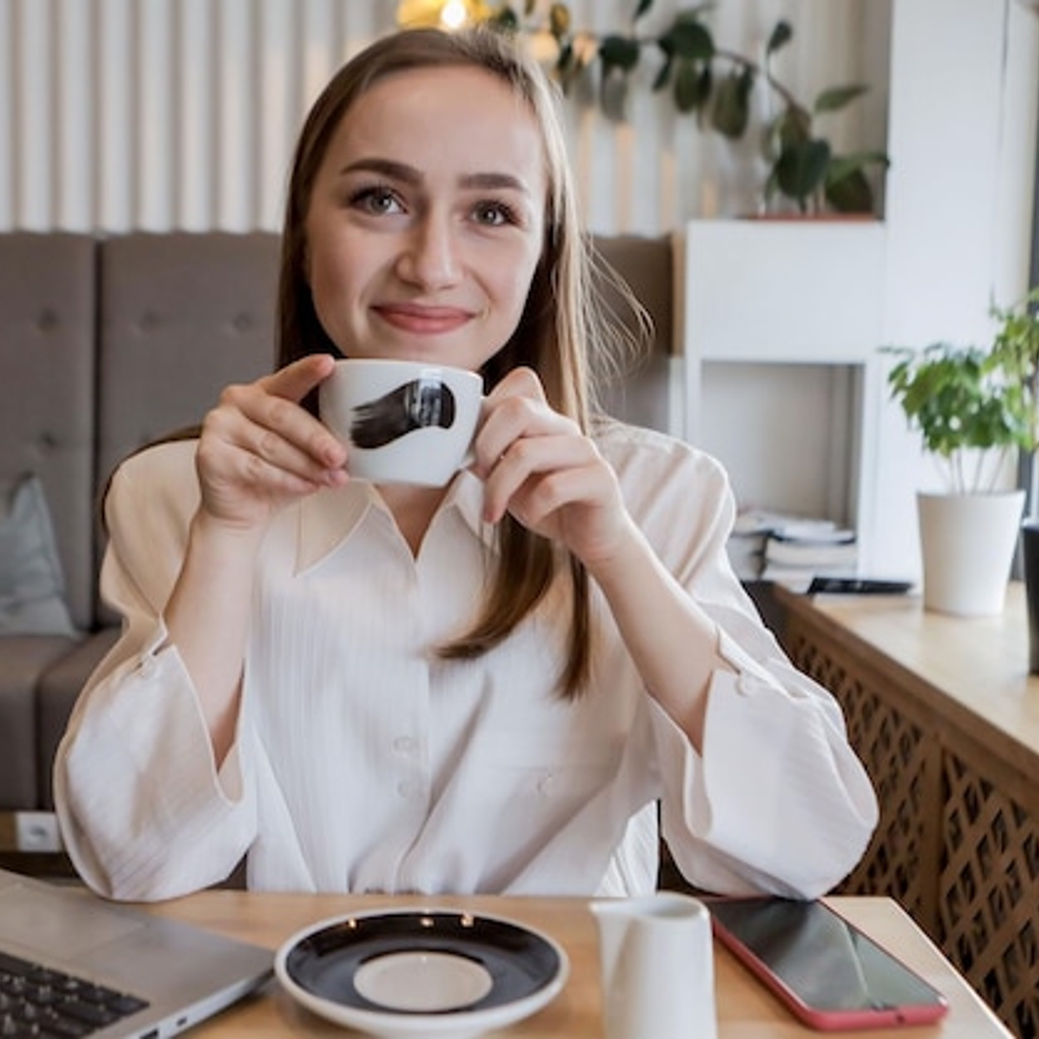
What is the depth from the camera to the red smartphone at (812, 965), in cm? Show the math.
Edge pixels: (706, 901), (946, 1012)
Actual size across the view: about 14.6 cm
Size in pixels = sqrt((946 - 706)^2 + (1012 - 901)^2) = 264 px
Focal length: about 1380 px
Depth = focal length * actual size / size in pixels = 1380 * 14.6 / 264 = 76.3 cm
